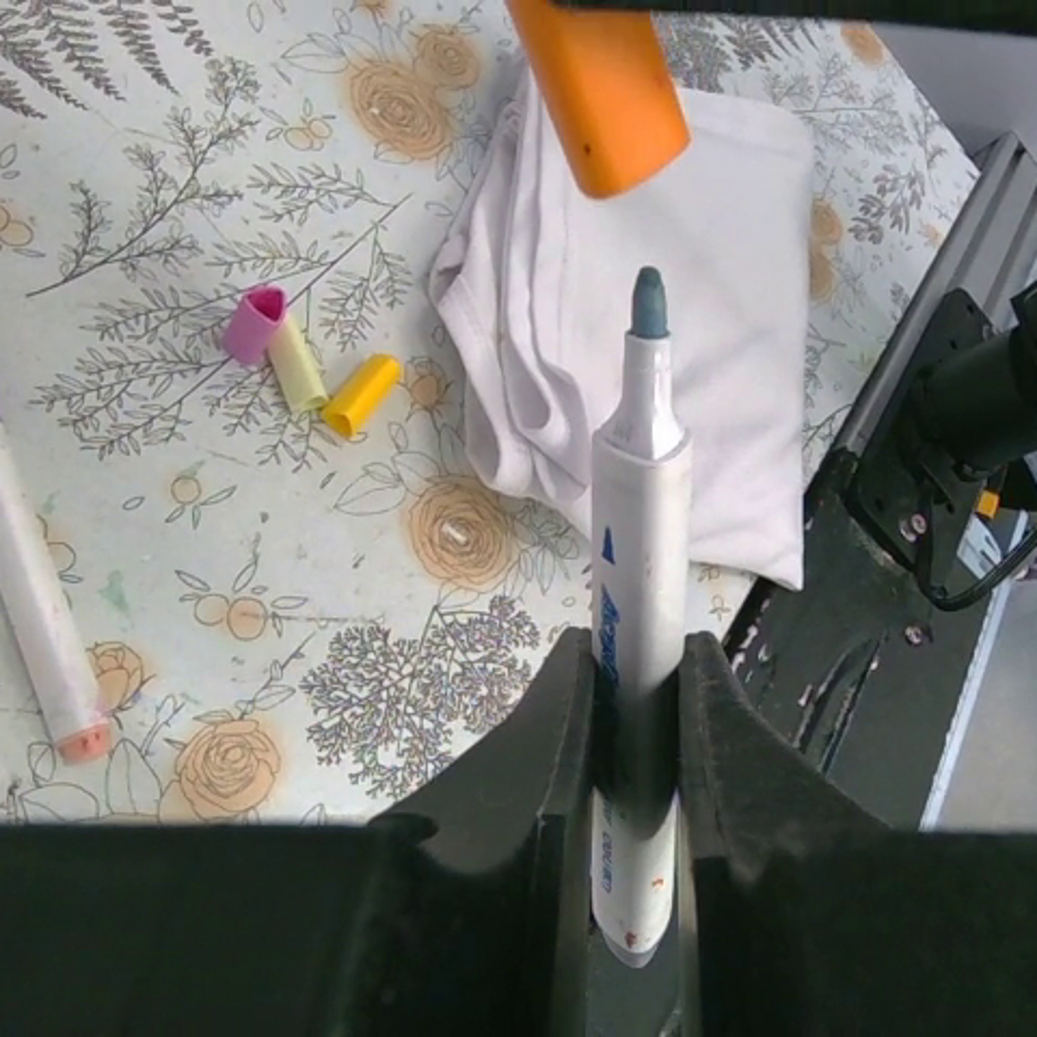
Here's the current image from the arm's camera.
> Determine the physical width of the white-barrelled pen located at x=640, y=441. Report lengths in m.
0.011 m.
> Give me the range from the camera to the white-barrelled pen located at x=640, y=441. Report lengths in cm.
10.8 cm.
